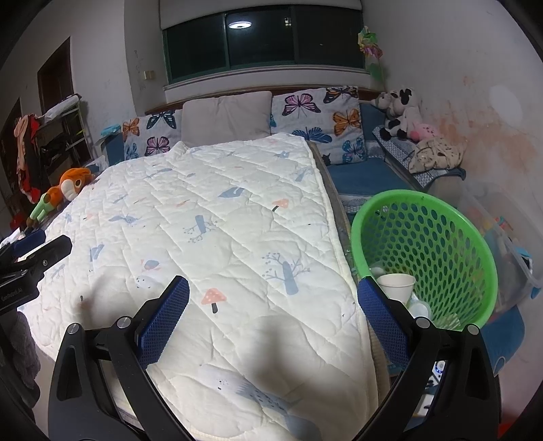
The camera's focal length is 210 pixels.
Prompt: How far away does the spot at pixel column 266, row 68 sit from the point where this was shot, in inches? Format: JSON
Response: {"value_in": 62.9}

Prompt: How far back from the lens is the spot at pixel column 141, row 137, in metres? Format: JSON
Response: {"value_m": 1.128}

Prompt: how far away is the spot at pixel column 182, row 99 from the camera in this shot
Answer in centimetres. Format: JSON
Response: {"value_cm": 174.8}

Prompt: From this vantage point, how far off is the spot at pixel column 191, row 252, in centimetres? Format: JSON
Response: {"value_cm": 26.4}

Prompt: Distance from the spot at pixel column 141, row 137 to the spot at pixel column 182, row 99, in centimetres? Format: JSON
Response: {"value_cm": 92.1}

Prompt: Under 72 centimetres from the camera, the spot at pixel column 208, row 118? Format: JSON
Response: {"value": false}

